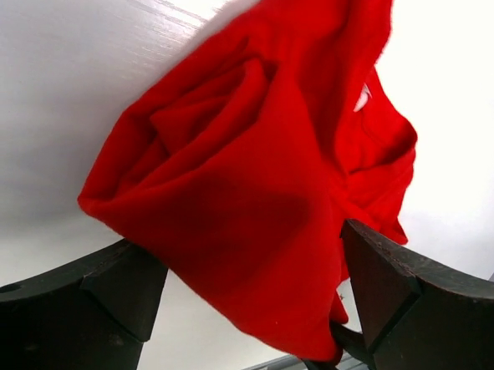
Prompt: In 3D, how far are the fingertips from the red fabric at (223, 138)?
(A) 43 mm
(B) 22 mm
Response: A

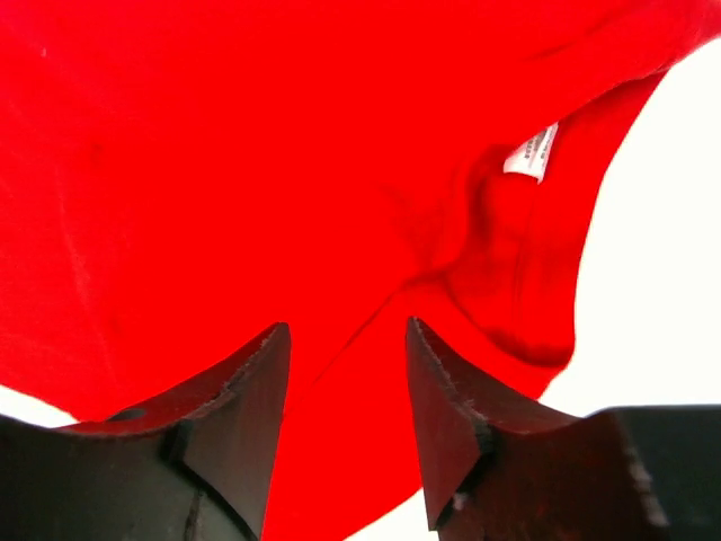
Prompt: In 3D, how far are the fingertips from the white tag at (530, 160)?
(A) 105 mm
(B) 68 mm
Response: A

